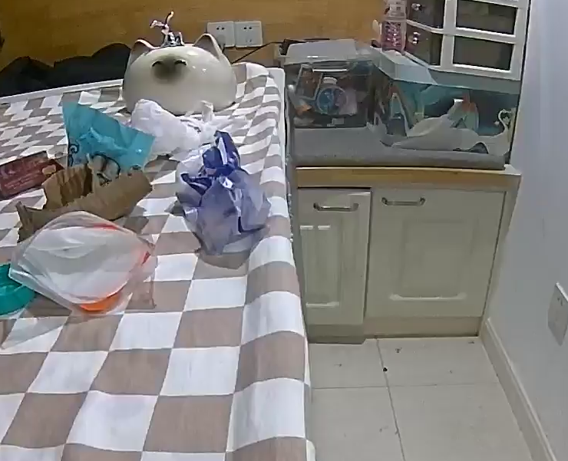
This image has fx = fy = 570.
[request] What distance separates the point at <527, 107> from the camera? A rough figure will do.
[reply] 1.3 meters.
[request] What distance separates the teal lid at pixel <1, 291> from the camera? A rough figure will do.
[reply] 0.4 meters.
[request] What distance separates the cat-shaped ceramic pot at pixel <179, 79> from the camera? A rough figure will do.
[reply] 0.8 meters.
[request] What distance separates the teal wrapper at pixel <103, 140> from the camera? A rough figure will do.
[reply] 0.5 meters.
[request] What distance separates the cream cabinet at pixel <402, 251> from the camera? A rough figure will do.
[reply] 1.5 meters.
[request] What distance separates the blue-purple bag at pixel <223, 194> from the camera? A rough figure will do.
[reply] 0.4 meters.
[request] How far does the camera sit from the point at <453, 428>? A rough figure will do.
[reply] 1.2 meters.
